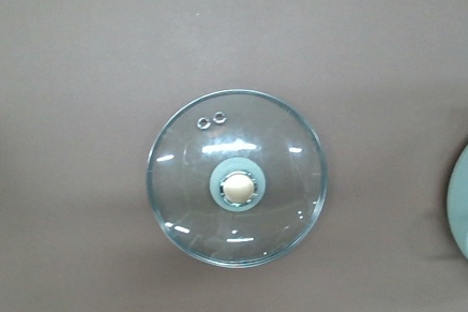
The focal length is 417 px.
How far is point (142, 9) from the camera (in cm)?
51.4
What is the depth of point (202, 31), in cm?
52.0
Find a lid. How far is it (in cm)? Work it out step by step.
Location: (237, 177)
Endpoints: (147, 178), (325, 178)
Apparent size = 325 - 147 = 178 px
Real size ≈ 23.7 cm
Depth = focal length · real size / apparent size = 417 · 23.7 / 178 = 55.5 cm
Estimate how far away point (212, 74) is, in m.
0.529
